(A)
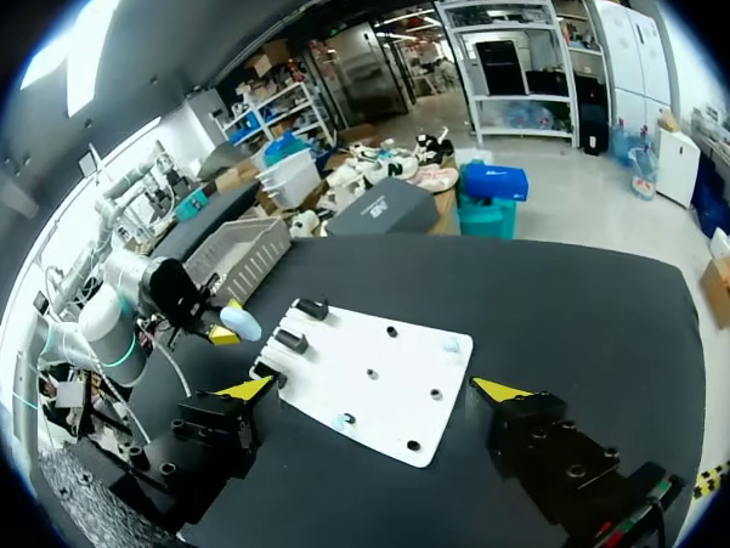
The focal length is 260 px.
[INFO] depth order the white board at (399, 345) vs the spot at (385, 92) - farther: the spot at (385, 92)
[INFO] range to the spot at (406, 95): 4.33 m
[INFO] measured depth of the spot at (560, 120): 1.80 m
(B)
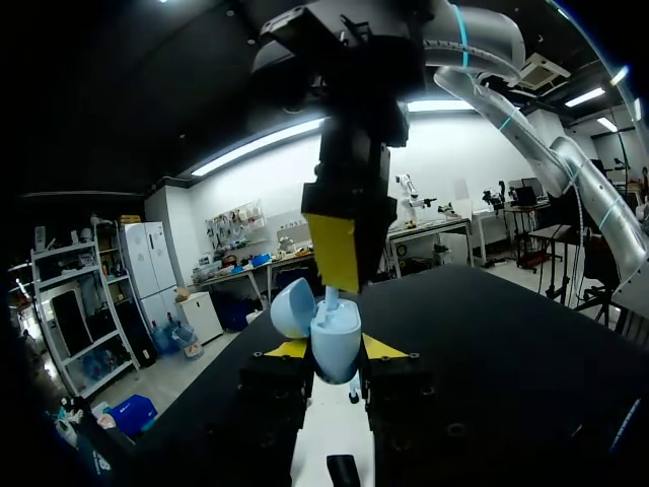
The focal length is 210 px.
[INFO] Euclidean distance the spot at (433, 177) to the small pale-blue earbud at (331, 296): 3.25 m
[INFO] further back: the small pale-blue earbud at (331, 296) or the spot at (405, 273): the spot at (405, 273)
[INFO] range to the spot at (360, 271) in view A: 0.44 m
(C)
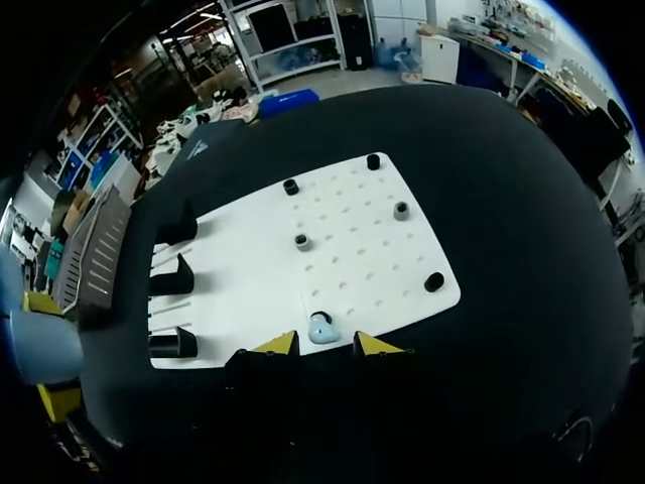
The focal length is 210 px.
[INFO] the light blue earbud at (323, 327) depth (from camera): 0.11 m
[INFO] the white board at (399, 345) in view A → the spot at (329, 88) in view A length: 3.60 m
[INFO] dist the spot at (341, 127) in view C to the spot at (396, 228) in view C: 0.17 m
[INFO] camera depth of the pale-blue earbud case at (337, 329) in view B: 0.09 m
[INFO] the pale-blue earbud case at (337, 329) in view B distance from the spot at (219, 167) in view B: 4.01 m
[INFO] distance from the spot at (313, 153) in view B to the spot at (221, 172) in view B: 1.70 m
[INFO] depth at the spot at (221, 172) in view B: 3.17 m
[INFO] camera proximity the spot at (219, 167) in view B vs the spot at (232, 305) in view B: the spot at (232, 305) in view B
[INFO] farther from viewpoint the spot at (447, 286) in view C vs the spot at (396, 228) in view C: the spot at (396, 228) in view C
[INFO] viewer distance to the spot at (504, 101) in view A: 2.08 m
